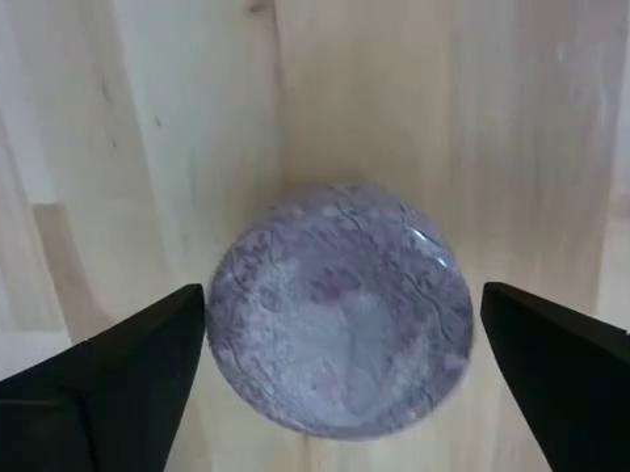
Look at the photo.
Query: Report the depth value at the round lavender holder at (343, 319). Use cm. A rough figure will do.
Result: 10 cm
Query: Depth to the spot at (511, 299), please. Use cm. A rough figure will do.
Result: 10 cm
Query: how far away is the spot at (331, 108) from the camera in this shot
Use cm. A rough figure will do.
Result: 12 cm
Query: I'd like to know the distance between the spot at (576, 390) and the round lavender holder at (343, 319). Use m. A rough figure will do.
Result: 0.05 m
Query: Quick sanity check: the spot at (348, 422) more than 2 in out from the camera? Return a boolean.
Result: True
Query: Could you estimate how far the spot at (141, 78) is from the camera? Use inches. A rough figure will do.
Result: 5 in
